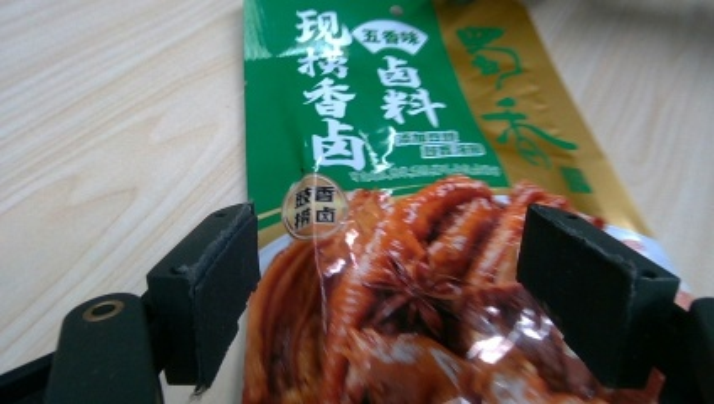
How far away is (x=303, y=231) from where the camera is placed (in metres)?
0.13

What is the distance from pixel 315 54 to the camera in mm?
178

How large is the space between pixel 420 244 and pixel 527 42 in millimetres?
151

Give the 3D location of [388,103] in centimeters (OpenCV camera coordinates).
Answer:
(1.4, -4.4, 16.4)

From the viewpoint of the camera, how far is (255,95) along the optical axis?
0.532 ft

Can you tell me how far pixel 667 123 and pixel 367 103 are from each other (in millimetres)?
163

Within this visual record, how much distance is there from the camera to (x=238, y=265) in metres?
0.08

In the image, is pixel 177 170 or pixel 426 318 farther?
pixel 177 170

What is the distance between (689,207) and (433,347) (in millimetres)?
147

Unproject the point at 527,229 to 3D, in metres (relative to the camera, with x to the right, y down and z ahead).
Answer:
(0.043, 0.007, 0.092)

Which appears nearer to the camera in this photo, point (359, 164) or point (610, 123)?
point (359, 164)

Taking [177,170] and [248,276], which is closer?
[248,276]

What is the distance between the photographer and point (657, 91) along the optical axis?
206mm

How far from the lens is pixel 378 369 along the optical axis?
106mm

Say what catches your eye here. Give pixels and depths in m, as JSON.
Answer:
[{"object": "packet", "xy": [379, 169], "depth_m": 0.143}]

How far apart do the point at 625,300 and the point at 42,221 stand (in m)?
0.17

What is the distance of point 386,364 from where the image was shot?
0.11m

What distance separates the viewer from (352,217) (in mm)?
130
